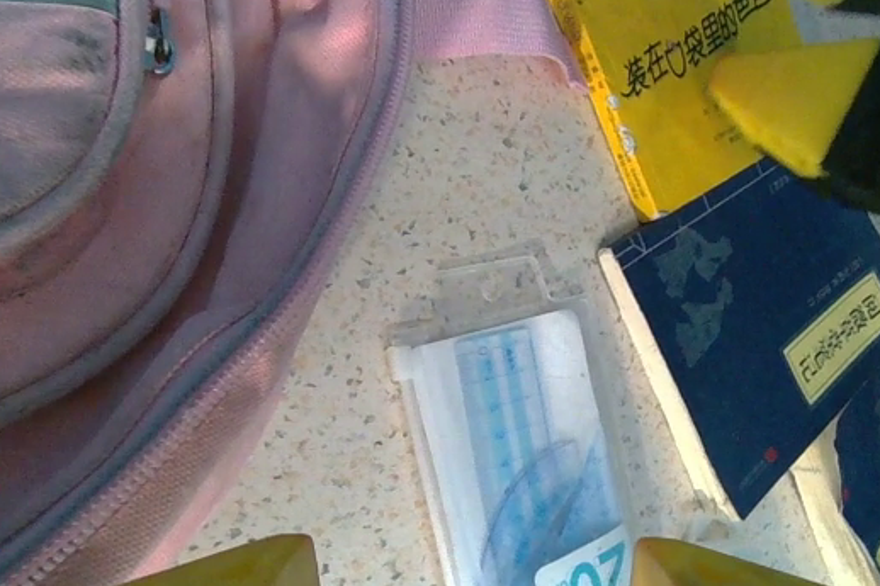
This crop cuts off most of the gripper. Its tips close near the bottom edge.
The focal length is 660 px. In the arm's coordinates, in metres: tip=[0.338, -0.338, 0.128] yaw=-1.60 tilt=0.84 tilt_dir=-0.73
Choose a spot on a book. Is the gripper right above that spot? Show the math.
Book: at (763, 298)
Going straight down, the gripper lands at: (241, 495)
Offset right in the image ≈ 0.234 m
Offset up in the image ≈ 0.079 m
Image right, in the arm's axes = (cos(yaw), sin(yaw)) = (cos(-1.60), sin(-1.60)) = (-0.029, -1.000)
Image up, in the arm's axes = (-sin(yaw), cos(yaw)) = (1.000, -0.029)
Move = offset right × image right + offset up × image up = 0.234 × (-0.029, -1.000) + 0.079 × (1.000, -0.029) = (0.072, -0.236) m
New position = tip + move = (0.338, -0.338) + (0.072, -0.236) = (0.410, -0.574) m
Distance to move = √(0.072² + (-0.236)²) = 0.247 m
Lined up (within 0.02 m)? 0.247 ≥ 0.02, so no
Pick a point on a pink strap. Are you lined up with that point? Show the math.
Pink strap: at (466, 17)
Going straight down, the gripper lands at: (241, 495)
Offset right in the image ≈ 0.065 m
Offset up in the image ≈ 0.161 m
Image right, in the arm's axes = (cos(yaw), sin(yaw)) = (cos(-1.60), sin(-1.60)) = (-0.029, -1.000)
Image up, in the arm's axes = (-sin(yaw), cos(yaw)) = (1.000, -0.029)
Move = offset right × image right + offset up × image up = 0.065 × (-0.029, -1.000) + 0.161 × (1.000, -0.029) = (0.159, -0.070) m
New position = tip + move = (0.338, -0.338) + (0.159, -0.070) = (0.497, -0.408) m
Distance to move = √(0.159² + (-0.070)²) = 0.174 m
Lined up (within 0.02 m)? 0.174 ≥ 0.02, so no
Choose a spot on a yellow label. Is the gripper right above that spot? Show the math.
Yellow label: at (840, 335)
Going straight down, the gripper lands at: (241, 495)
Offset right in the image ≈ 0.293 m
Offset up in the image ≈ 0.065 m
Image right, in the arm's axes = (cos(yaw), sin(yaw)) = (cos(-1.60), sin(-1.60)) = (-0.029, -1.000)
Image up, in the arm's axes = (-sin(yaw), cos(yaw)) = (1.000, -0.029)
Move = offset right × image right + offset up × image up = 0.293 × (-0.029, -1.000) + 0.065 × (1.000, -0.029) = (0.057, -0.295) m
New position = tip + move = (0.338, -0.338) + (0.057, -0.295) = (0.395, -0.633) m
Distance to move = √(0.057² + (-0.295)²) = 0.300 m
Lined up (within 0.02 m)? 0.300 ≥ 0.02, so no
